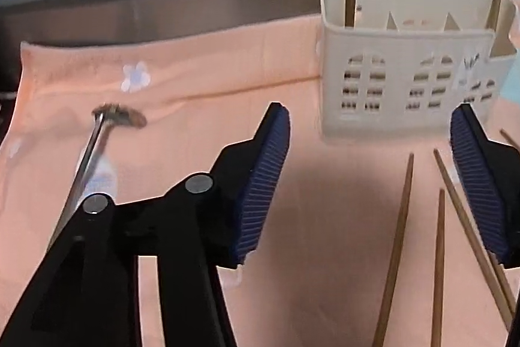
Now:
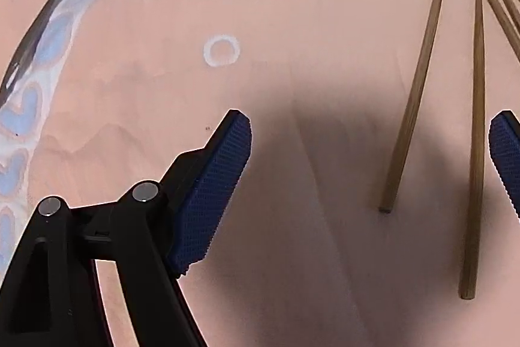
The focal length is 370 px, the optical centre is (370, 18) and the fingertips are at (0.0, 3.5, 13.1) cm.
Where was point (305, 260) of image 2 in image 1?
out of view
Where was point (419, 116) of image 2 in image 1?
[390, 315]
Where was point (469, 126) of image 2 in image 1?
[430, 322]
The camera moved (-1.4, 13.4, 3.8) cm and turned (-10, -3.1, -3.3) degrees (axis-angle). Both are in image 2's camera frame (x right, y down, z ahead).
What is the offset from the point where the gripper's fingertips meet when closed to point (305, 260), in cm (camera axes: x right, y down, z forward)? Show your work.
In image 1: out of view, so can't triangulate
Estimated depth: about 14.4 cm
Right of the camera: about -3.0 cm
Down from the camera: about 11.3 cm
Offset = (right, down, depth) - fingertips = (-3.0, 11.3, 14.4) - (0.0, 3.5, 13.1) = (-3.0, 7.8, 1.3) cm
Between the fingers? no
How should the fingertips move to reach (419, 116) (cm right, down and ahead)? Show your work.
In image 1: (390, 315)
Lens distortion: too large to triangulate
Estimated depth: about 21.4 cm
Right of the camera: about 3.0 cm
Down from the camera: about 5.8 cm
Offset = (right, down, depth) - fingertips = (3.0, 5.8, 21.4) - (0.0, 3.5, 13.1) = (3.0, 2.3, 8.3) cm
Between the fingers? no
